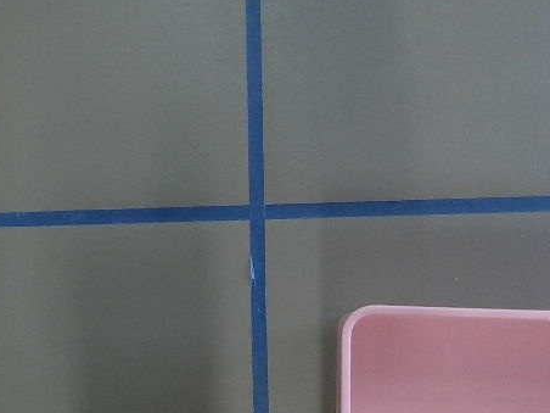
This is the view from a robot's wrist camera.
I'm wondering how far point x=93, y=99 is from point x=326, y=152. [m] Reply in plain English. I get 0.163 m.
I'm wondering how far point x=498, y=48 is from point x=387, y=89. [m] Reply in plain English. I get 0.078 m.
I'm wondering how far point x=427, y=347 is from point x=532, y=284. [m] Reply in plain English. I get 0.079 m.
